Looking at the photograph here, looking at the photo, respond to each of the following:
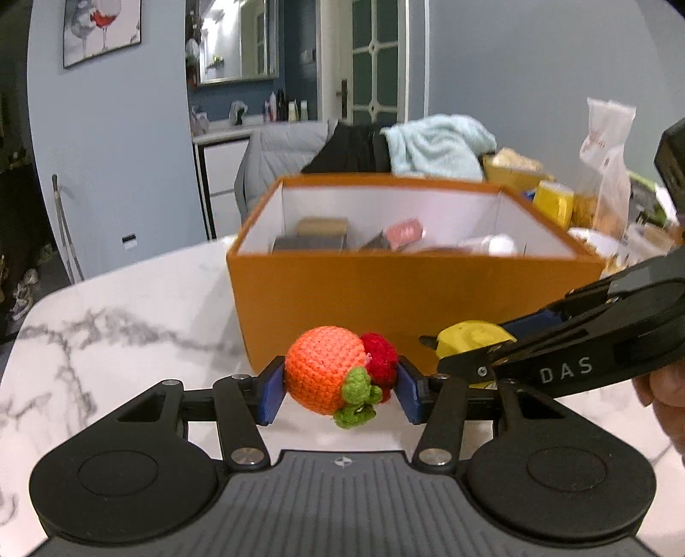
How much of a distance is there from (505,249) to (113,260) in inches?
73.84

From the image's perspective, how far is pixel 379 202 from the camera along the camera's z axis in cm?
38.5

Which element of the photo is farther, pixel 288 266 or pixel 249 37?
pixel 249 37

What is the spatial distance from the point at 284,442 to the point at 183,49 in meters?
1.803

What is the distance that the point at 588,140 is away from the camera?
0.450 metres

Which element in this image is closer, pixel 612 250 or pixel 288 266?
pixel 288 266

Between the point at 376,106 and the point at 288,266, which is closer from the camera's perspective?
the point at 288,266

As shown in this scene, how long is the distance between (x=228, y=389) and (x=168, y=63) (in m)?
1.787

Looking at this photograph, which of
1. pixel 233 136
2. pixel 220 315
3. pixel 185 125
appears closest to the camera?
pixel 220 315

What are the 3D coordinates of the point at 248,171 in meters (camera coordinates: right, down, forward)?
(-0.275, -0.339, 0.869)

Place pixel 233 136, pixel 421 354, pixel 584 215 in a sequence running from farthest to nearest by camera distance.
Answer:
pixel 233 136, pixel 584 215, pixel 421 354

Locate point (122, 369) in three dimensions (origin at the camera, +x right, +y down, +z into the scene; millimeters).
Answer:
(-218, 82, 254)

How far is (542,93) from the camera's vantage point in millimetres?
668

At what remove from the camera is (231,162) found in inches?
65.62

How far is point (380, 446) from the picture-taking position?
0.206m

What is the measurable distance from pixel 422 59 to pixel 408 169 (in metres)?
0.711

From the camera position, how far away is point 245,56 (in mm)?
1776

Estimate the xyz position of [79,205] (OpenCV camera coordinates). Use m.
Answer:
(-1.377, -0.430, 1.211)

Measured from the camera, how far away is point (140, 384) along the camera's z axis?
0.794ft

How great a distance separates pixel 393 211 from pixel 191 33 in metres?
1.767

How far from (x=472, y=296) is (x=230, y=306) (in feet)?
0.839

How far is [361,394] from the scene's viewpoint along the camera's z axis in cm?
11.9

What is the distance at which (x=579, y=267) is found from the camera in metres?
0.196
